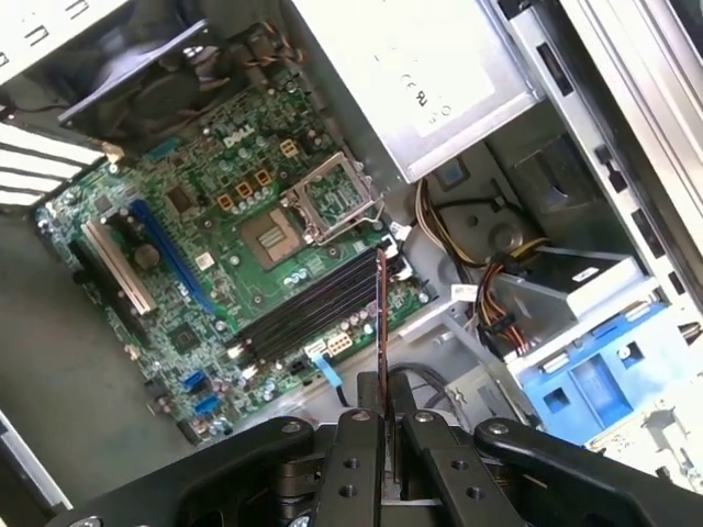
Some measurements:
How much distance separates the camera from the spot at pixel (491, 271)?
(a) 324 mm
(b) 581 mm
a
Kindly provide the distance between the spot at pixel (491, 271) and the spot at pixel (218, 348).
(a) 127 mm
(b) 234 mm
b
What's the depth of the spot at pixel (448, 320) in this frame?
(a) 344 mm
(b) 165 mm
a
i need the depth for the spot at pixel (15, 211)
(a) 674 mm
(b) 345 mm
b
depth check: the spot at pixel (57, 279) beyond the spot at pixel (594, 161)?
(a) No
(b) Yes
b
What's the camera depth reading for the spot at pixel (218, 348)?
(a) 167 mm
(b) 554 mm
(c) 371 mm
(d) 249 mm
c
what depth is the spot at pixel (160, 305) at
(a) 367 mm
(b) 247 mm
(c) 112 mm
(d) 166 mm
a
